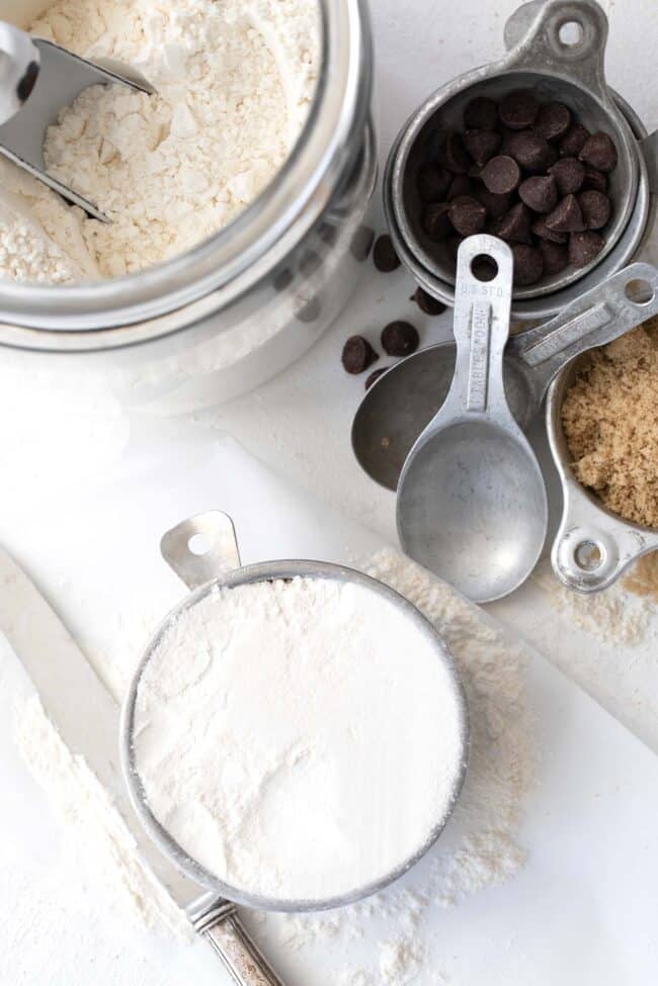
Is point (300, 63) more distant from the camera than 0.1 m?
yes
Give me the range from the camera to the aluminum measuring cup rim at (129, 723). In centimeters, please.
roughly 36.0 cm
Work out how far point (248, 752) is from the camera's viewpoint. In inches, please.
roughly 14.2 in
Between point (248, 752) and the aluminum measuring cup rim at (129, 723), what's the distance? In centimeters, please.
roughly 2.9 cm
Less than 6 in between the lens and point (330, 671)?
no
